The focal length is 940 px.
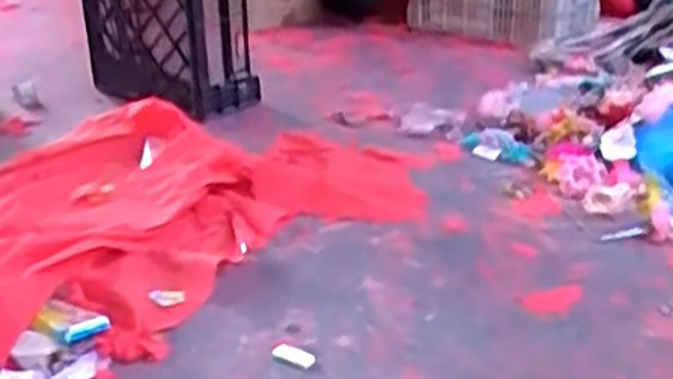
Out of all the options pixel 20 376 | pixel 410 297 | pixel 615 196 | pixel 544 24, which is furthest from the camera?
pixel 544 24

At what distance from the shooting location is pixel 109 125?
6.495 ft

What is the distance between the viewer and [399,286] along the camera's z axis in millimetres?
1518

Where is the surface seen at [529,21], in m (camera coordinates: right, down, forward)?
(0.520, -0.454, 2.539)

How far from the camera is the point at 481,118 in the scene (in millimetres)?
2143

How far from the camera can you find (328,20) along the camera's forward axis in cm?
276.0

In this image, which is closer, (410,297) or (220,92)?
(410,297)

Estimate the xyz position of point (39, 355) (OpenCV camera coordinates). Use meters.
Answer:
(-0.404, 0.227, 1.308)

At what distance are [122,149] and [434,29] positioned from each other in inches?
42.61

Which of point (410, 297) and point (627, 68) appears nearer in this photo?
point (410, 297)

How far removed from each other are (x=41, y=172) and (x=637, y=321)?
122.5 centimetres

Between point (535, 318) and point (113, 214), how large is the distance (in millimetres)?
748

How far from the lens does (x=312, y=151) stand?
181.2 centimetres

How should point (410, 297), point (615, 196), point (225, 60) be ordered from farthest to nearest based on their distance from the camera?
point (225, 60) > point (615, 196) > point (410, 297)

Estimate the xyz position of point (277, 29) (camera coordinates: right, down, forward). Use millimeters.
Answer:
(-165, -453, 2696)

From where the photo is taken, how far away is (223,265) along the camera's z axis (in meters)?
1.538

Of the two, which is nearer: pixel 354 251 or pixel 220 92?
pixel 354 251

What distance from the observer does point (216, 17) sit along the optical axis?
1.870 m

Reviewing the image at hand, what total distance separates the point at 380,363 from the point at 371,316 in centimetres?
11.6

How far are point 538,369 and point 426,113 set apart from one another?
82.0cm

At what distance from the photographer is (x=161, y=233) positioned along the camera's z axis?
1.619 m

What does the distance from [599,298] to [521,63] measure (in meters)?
1.229

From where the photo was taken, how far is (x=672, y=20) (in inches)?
85.74
